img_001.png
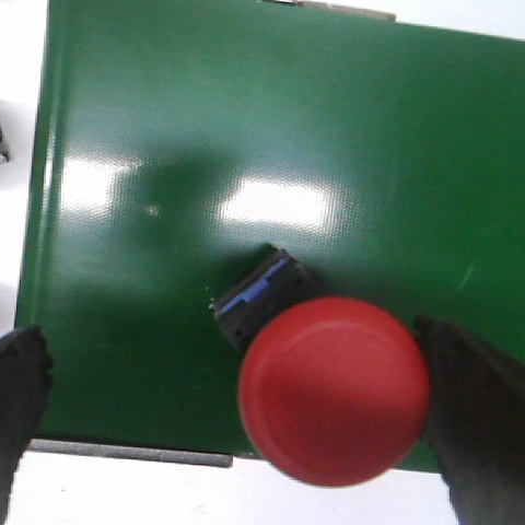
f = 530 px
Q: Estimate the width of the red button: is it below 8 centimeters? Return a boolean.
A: True
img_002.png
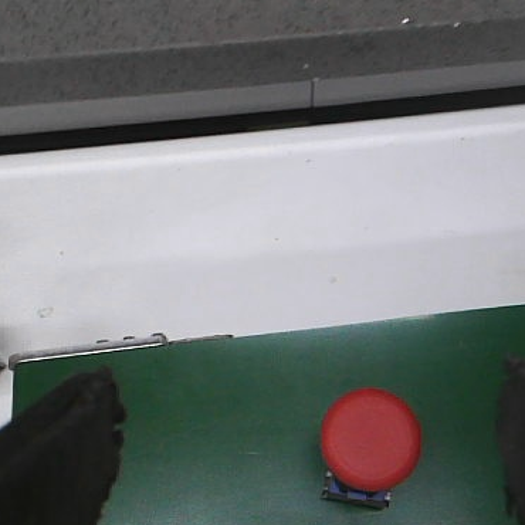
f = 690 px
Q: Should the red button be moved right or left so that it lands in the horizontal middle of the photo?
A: left
